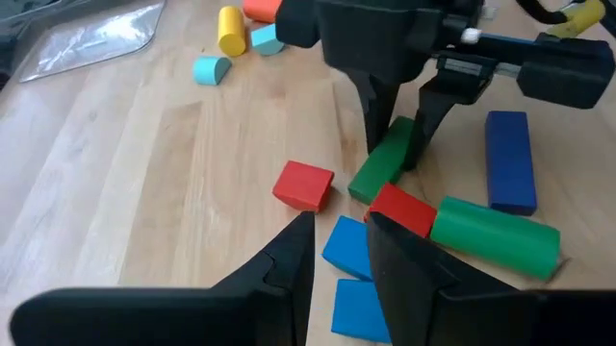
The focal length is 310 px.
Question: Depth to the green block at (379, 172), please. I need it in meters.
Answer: 0.222 m

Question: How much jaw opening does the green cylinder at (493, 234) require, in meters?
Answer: 0.029 m

